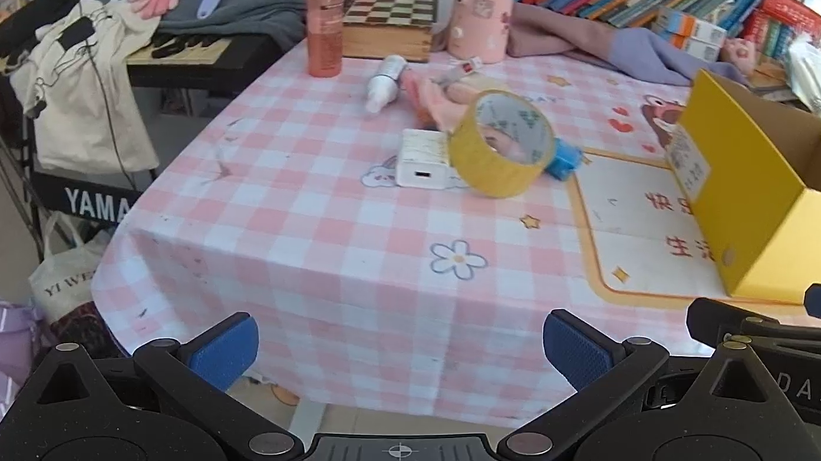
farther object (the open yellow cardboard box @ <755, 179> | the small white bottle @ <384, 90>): The small white bottle
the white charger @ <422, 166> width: 4.1cm
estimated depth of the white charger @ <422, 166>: 35.5cm
